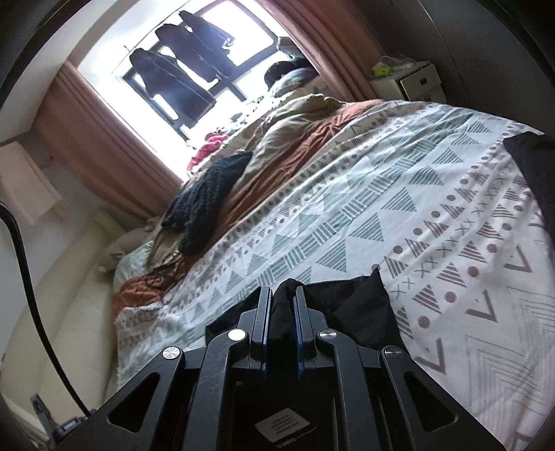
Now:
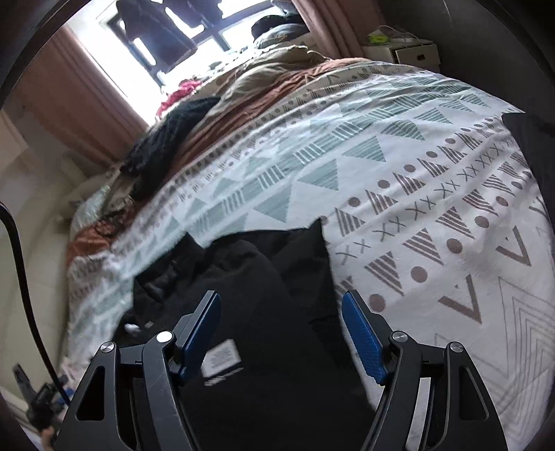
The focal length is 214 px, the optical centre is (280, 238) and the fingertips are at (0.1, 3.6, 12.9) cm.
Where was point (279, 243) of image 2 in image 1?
[347, 290]
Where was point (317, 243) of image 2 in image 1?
[378, 285]
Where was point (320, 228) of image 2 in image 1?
[378, 274]
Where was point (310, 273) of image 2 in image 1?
[375, 309]
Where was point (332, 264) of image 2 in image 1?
[390, 300]
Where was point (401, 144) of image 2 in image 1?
[426, 192]
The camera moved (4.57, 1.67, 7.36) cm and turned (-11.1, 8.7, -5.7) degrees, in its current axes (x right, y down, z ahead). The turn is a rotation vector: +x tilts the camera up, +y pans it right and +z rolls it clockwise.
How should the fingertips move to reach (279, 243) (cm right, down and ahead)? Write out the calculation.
Match in image 1: (347, 290)
Lens distortion: too large to triangulate
Depth ≈ 23.4 cm
Right of the camera = (x - centre x) * depth / focal length = (279 - 280) * 23.4 / 214 = -0.1 cm
Down from the camera = (y - centre y) * depth / focal length = (243 - 238) * 23.4 / 214 = 0.5 cm
From the fingertips = (right, down, depth) - fingertips = (-0.1, 0.5, 23.4) - (0.1, 3.6, 12.9) = (-0.2, -3.1, 10.5) cm
Between the fingers? no
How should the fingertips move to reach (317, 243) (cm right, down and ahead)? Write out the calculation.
Match in image 1: (378, 285)
Lens distortion: too large to triangulate
Depth ≈ 20.2 cm
Right of the camera = (x - centre x) * depth / focal length = (317 - 280) * 20.2 / 214 = 3.5 cm
Down from the camera = (y - centre y) * depth / focal length = (243 - 238) * 20.2 / 214 = 0.5 cm
From the fingertips = (right, down, depth) - fingertips = (3.5, 0.5, 20.2) - (0.1, 3.6, 12.9) = (3.4, -3.1, 7.3) cm
Between the fingers? no
